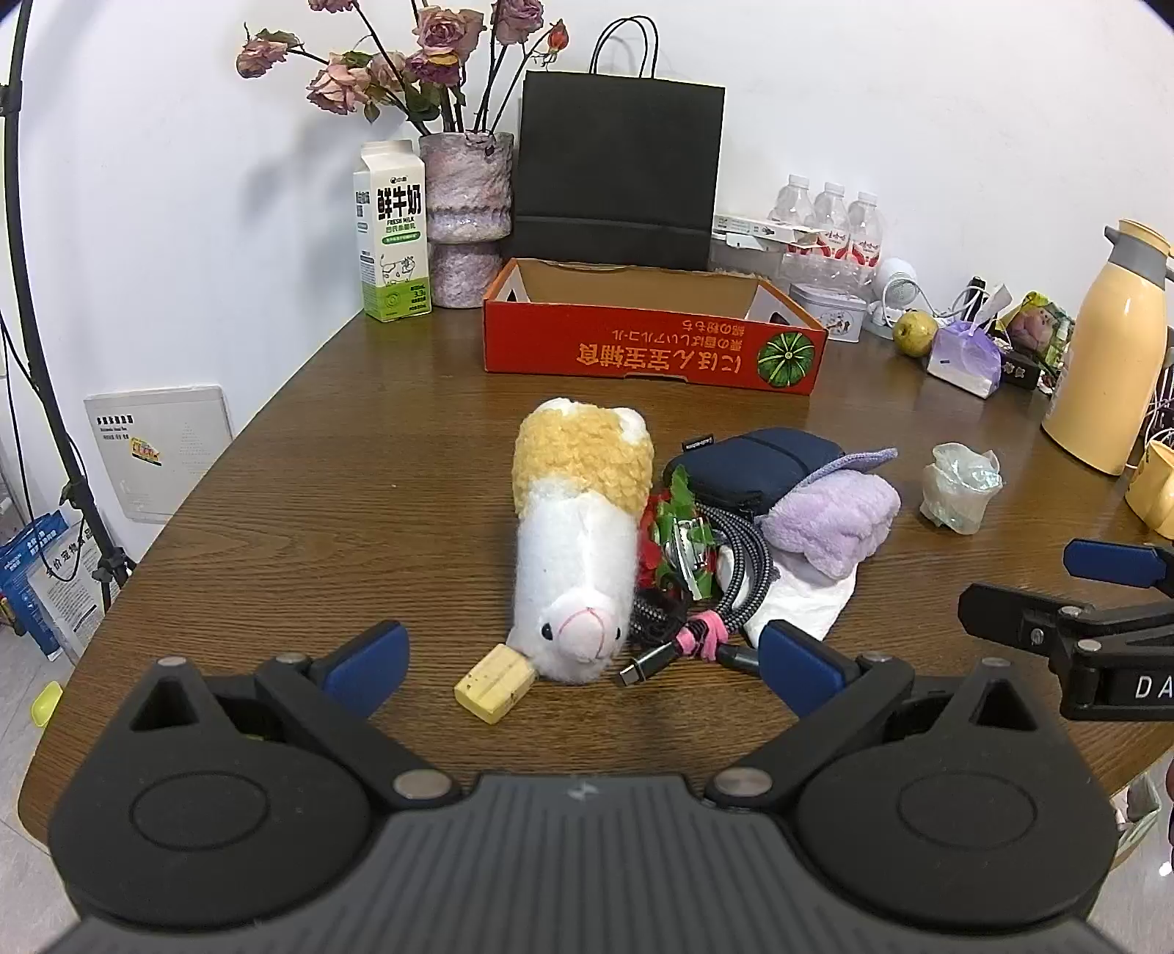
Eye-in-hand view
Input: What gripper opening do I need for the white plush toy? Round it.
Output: 5 cm
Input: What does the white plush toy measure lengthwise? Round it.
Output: 11 cm
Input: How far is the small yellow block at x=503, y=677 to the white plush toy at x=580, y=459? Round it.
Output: 10 cm
